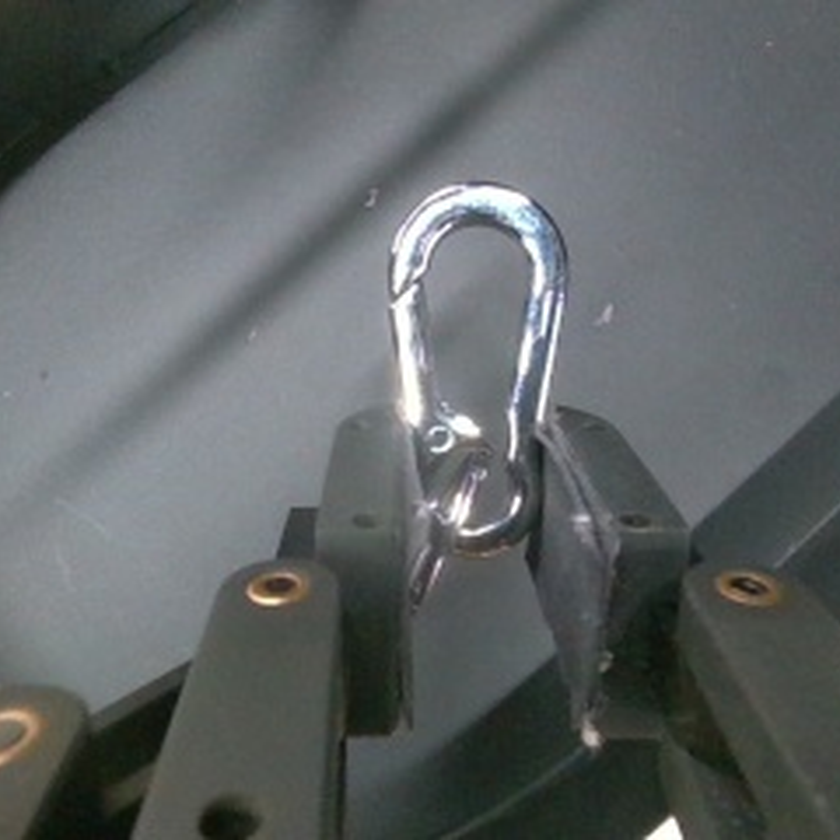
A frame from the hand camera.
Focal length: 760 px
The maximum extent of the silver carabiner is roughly 47 millimeters.
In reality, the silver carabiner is 20 millimeters wide.
